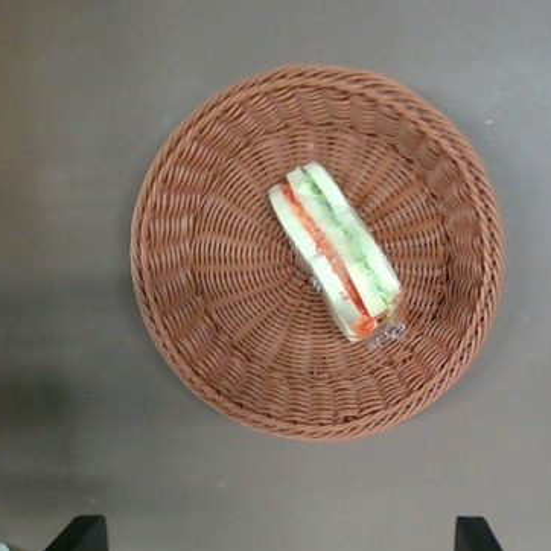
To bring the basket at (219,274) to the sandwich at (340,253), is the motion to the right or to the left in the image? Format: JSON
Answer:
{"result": "right"}
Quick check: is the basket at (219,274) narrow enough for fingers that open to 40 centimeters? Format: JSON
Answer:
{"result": true}
